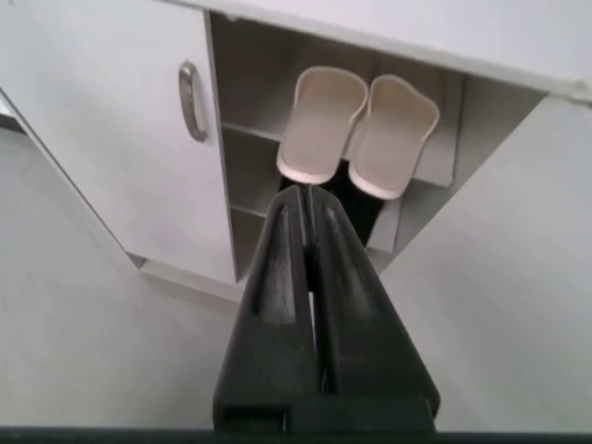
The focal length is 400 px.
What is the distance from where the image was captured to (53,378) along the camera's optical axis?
854mm

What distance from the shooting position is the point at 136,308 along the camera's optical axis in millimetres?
922

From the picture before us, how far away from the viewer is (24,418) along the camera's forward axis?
2.638 feet

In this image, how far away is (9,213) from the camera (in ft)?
3.337

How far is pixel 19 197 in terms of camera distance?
103.1cm

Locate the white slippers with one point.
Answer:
(387, 138)

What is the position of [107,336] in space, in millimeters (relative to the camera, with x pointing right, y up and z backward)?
(-431, -261, -896)

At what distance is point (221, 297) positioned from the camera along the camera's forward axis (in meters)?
0.932

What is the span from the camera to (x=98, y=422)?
2.678ft

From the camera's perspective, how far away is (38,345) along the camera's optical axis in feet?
2.883
